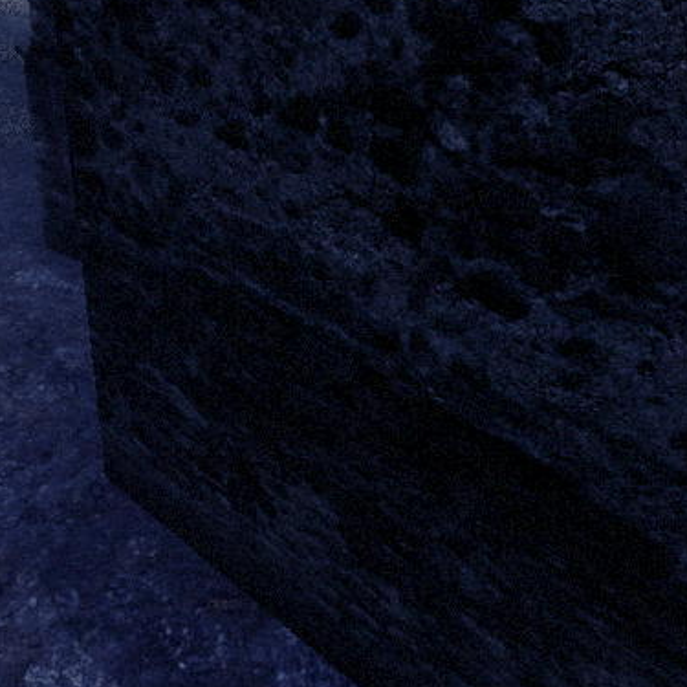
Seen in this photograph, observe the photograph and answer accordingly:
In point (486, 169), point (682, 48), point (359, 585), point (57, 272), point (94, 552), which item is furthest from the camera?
point (57, 272)

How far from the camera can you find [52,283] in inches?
268

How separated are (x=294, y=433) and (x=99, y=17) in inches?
81.6

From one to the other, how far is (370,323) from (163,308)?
1425 mm

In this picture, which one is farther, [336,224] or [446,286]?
[336,224]

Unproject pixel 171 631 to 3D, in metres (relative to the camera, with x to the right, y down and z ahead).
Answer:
(-1.11, 1.89, 3.81)

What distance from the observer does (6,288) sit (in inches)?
259

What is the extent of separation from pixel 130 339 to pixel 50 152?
4.10 metres

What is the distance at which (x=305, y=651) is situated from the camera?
3828 millimetres

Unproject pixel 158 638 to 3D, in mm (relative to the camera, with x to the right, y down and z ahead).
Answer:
(-1181, 1909, 3764)

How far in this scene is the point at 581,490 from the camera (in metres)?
2.06

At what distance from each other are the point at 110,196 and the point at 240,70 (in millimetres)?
1237

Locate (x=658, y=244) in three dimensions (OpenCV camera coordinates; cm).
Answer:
(87, -27, 159)

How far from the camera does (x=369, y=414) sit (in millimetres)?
2577

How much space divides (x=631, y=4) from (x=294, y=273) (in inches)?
60.0

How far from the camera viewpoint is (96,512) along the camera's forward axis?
4465 mm

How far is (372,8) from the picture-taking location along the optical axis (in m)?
1.87

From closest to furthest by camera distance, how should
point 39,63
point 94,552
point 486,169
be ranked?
1. point 486,169
2. point 94,552
3. point 39,63

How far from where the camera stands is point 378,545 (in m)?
2.93

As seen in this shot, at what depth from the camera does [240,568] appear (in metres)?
3.98

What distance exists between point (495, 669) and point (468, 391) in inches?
61.4

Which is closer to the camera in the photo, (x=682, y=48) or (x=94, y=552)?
(x=682, y=48)

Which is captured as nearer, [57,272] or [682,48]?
[682,48]
